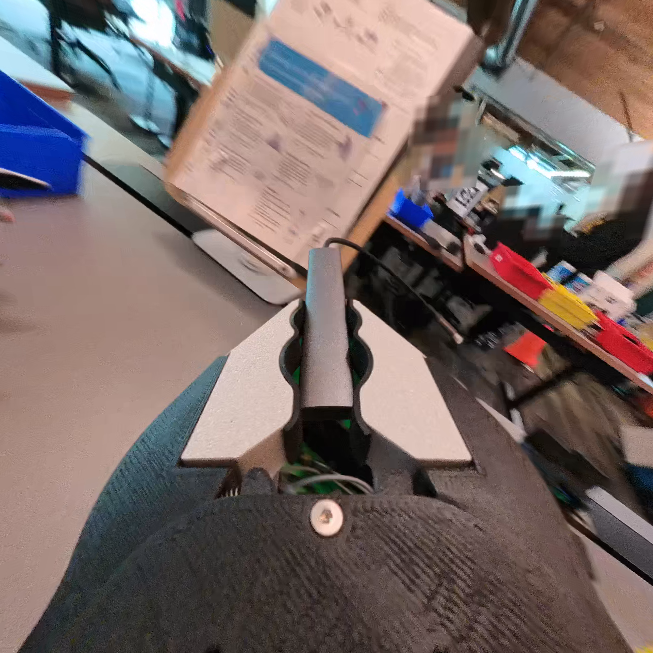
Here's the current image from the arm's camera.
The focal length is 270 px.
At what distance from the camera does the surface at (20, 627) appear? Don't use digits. one hundred seventy-nine millimetres
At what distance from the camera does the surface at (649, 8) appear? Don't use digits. three thousand ninety-eight millimetres
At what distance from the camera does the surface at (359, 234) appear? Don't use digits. four hundred thirty-four millimetres
